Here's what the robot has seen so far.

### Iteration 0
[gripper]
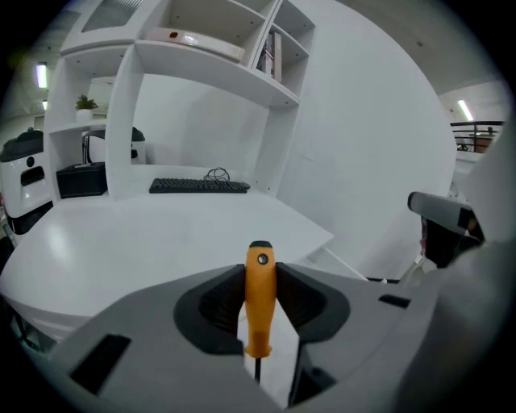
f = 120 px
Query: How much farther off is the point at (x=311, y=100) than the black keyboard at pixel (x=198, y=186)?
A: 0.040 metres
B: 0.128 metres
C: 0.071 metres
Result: B
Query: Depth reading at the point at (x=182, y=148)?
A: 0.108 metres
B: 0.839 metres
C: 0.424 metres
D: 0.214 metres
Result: B
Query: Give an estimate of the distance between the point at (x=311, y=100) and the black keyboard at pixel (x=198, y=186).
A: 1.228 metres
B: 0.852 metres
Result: B
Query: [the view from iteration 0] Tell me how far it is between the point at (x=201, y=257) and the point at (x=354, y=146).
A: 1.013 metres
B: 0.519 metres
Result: A
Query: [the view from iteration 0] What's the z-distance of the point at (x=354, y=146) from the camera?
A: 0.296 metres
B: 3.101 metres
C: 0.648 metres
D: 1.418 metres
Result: C

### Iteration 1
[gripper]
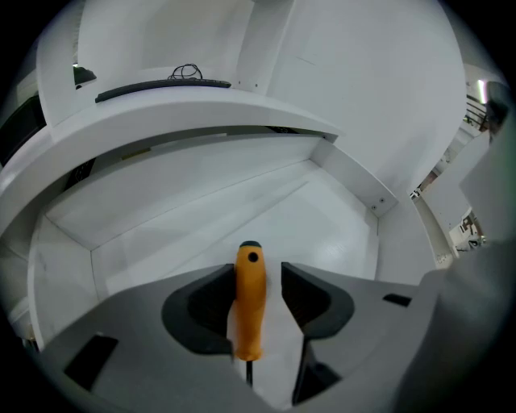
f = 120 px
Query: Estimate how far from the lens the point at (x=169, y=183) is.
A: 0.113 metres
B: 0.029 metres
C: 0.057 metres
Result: A
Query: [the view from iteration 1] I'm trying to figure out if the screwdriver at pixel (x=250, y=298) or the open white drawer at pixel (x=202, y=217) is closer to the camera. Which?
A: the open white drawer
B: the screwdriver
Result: B

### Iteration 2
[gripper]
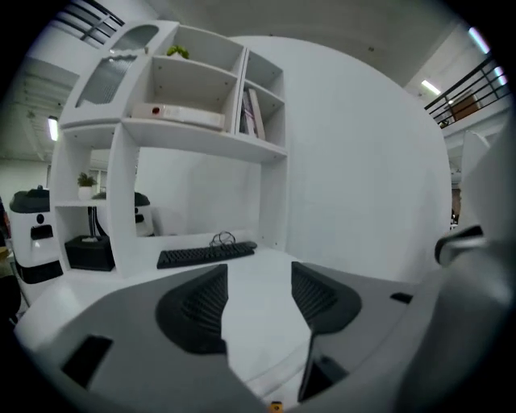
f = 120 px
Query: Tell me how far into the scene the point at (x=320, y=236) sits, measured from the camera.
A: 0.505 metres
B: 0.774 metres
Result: B
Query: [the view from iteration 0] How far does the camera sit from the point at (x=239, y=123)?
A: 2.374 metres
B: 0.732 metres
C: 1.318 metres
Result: B
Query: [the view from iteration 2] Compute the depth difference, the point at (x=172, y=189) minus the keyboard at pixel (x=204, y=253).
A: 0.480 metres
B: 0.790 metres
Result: A
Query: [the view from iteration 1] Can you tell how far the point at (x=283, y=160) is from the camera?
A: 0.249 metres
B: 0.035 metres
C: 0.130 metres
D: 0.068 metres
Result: A
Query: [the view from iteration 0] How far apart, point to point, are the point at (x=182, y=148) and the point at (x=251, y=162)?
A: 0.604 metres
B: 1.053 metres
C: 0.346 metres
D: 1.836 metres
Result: A
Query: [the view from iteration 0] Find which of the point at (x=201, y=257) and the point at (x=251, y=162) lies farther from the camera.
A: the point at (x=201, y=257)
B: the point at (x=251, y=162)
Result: B
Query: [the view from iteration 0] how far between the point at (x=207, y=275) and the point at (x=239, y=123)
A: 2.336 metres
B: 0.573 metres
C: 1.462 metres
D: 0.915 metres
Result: D
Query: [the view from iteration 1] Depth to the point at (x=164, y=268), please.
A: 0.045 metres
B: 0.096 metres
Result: B
